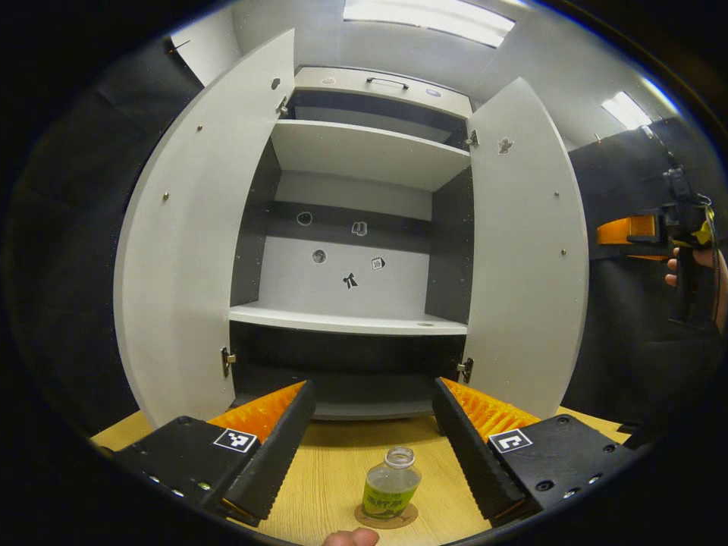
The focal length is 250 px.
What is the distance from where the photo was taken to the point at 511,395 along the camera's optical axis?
28.7 cm

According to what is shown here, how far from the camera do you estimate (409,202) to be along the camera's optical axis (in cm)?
70.9

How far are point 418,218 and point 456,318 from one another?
0.366 metres

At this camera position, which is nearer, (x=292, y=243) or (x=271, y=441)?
(x=271, y=441)

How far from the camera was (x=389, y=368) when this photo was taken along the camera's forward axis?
0.673m

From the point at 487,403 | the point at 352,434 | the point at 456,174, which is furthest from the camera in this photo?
the point at 456,174

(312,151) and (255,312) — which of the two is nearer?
(255,312)

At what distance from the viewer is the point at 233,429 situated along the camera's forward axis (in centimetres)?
7.7

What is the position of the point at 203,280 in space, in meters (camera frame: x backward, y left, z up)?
(-0.262, 0.204, -0.010)

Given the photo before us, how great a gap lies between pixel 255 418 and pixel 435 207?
737mm

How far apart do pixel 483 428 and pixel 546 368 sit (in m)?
0.262

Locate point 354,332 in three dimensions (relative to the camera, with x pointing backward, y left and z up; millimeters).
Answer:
(-396, 17, -111)

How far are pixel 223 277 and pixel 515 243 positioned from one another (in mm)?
468

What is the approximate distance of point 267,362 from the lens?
0.603 m

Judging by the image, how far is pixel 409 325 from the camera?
432 mm

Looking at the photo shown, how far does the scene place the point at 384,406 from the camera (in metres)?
0.438

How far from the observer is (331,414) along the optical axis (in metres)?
0.385

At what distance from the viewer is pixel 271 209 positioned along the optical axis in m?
0.629

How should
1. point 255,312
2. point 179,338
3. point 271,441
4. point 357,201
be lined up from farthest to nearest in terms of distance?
1. point 357,201
2. point 255,312
3. point 179,338
4. point 271,441

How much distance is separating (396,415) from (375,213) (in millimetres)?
587

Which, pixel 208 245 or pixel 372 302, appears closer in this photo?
pixel 208 245

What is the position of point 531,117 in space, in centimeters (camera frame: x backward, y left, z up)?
(-26.9, -29.2, 32.3)

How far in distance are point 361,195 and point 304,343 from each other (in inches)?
19.60
